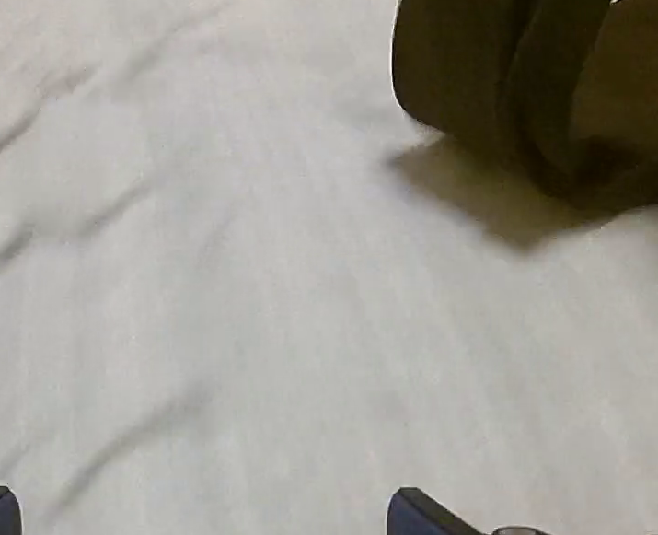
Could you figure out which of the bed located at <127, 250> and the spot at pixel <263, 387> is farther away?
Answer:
the bed located at <127, 250>
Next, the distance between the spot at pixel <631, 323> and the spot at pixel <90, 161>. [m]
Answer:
about 0.344 m
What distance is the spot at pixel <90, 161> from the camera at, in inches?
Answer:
about 17.3 in
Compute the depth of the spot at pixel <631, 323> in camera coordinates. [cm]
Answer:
about 32.1 cm
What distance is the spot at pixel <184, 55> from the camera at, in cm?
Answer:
about 51.8 cm
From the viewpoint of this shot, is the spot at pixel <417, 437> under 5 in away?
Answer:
no
